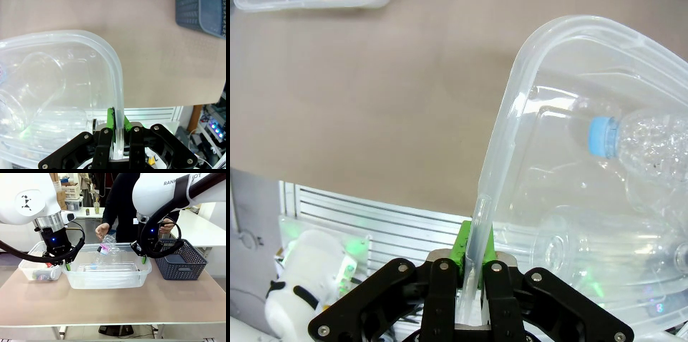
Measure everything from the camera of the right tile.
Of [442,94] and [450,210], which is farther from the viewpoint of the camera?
[450,210]

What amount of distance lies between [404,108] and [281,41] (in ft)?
0.72

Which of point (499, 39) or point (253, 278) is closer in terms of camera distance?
point (499, 39)

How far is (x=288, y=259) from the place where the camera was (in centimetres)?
46.2

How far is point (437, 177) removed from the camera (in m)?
0.36

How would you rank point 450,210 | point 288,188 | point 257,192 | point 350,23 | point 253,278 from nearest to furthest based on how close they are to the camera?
1. point 350,23
2. point 450,210
3. point 288,188
4. point 257,192
5. point 253,278

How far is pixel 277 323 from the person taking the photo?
0.32 m

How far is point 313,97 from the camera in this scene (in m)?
0.31

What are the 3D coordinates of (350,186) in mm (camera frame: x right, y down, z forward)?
(-161, 18, 362)

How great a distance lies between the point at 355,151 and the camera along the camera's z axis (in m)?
0.34

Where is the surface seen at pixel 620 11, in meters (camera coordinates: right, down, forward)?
(0.248, -0.250, 0.284)

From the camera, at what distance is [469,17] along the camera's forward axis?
0.29 metres

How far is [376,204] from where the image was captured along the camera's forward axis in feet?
1.76

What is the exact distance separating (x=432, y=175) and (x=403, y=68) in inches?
5.96

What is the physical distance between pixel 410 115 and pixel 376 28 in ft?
0.42

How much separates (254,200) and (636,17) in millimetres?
1914

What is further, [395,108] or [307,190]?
[307,190]

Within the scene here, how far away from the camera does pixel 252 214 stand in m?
1.31

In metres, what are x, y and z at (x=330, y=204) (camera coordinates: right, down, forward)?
(-0.288, 0.068, 0.531)

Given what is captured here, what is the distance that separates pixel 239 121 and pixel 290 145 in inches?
4.59

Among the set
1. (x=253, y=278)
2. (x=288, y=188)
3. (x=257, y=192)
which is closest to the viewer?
(x=288, y=188)

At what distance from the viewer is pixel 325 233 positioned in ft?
1.78

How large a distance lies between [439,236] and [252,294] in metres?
2.26
